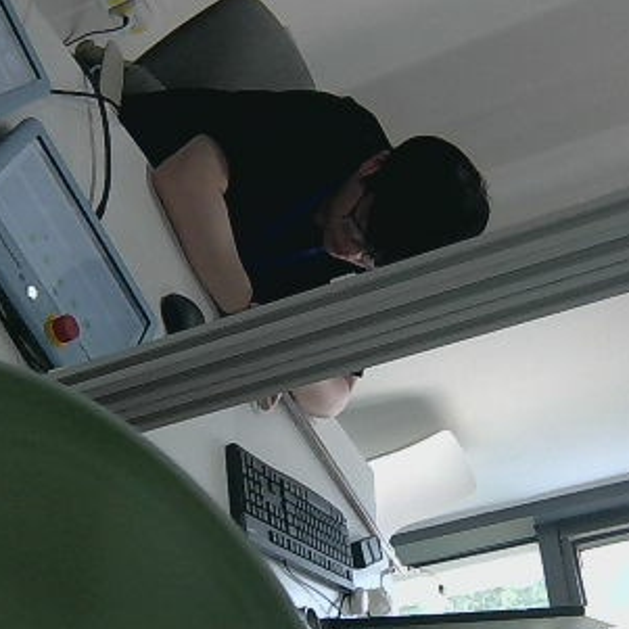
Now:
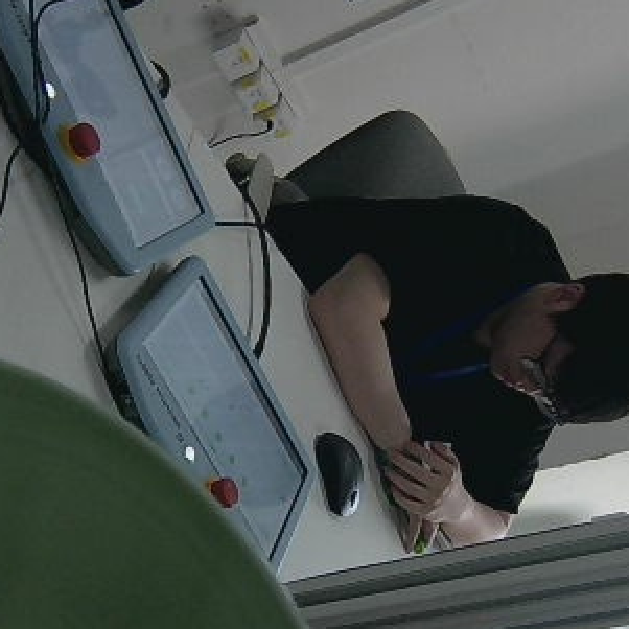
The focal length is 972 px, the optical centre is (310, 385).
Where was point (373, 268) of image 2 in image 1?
[213, 146]
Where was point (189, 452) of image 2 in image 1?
[31, 291]
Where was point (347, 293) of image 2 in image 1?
[189, 169]
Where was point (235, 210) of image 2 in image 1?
[73, 80]
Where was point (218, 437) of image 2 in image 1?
[60, 282]
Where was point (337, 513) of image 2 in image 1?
hidden
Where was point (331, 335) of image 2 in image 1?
[175, 206]
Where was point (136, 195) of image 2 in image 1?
out of view
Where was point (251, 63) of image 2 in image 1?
out of view
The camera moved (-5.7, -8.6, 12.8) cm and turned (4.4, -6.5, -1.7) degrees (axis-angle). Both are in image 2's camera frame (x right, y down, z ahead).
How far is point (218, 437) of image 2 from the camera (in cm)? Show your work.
In image 1: (60, 282)
Lens distortion: small
Corrected for the turn = (60, 282) rotated by (-4.4, 6.5, 1.7) degrees = (178, 353)
Shift in y = 353 - 437 = -84 px
Pixels from centre = 353 - 385 = -32 px
Depth = (focal length * move down - pixels from centre * move ahead) / shift = (972 * (-8.6) - (-32) * 12.8) / (-84) = (-8359.2 - (-409.6)) / (-84) = -7949.6 / (-84) = 94.6 cm
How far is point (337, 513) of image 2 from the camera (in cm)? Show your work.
In image 1: hidden, so can't triangulate
Depth: about 122.9 cm
